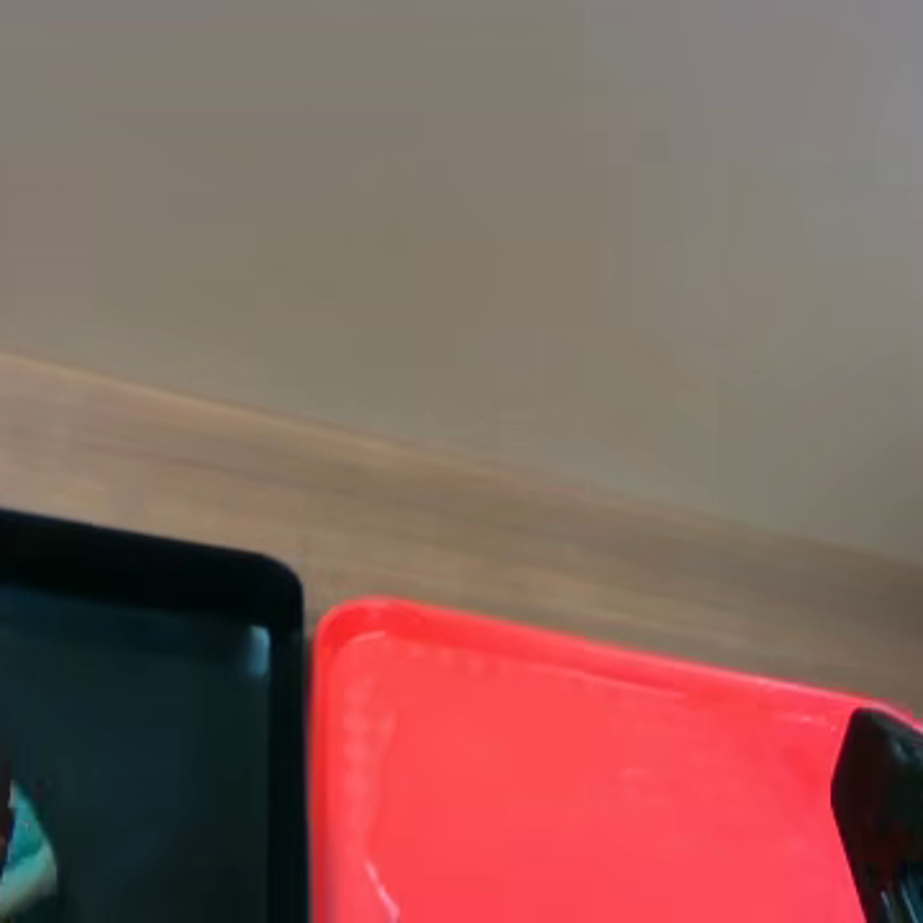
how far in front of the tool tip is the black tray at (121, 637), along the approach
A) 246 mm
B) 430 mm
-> A)
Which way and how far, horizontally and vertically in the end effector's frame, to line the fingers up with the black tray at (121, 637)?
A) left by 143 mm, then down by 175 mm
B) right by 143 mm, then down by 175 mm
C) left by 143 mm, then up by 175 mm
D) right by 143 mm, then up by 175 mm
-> A)
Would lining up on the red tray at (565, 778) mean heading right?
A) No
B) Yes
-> B)
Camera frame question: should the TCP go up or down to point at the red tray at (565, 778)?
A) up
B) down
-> B)
